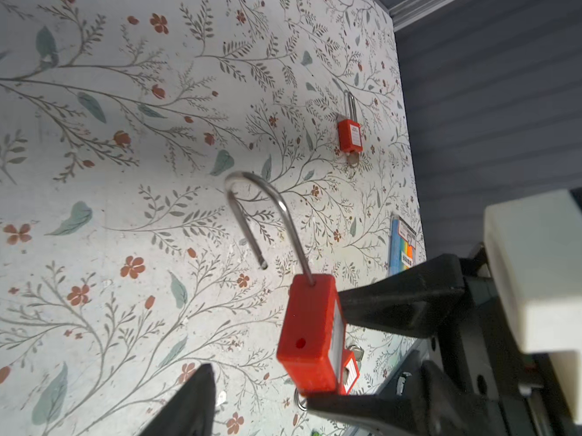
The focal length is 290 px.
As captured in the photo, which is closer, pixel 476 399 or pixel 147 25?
pixel 476 399

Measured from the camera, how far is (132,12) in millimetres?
254

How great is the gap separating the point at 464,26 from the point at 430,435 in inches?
32.79

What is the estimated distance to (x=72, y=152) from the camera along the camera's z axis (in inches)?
8.53

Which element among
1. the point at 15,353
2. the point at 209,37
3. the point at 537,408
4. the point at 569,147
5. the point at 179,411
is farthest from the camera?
the point at 569,147

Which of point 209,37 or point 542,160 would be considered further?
point 542,160

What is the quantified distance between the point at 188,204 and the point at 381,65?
55.0 centimetres

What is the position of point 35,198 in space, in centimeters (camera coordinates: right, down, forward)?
(-16.1, -1.2, 20.1)

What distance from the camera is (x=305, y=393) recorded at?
0.14 meters

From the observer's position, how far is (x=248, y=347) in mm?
308

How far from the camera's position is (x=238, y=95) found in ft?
1.08

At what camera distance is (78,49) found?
0.22m

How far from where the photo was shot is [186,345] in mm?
262

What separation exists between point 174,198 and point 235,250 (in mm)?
77

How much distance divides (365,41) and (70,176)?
1.854 ft

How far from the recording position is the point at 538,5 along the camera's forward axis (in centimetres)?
55.5

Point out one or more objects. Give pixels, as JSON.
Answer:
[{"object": "shackle", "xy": [293, 234]}]

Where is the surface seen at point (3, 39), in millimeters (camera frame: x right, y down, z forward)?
(-178, -105, 196)
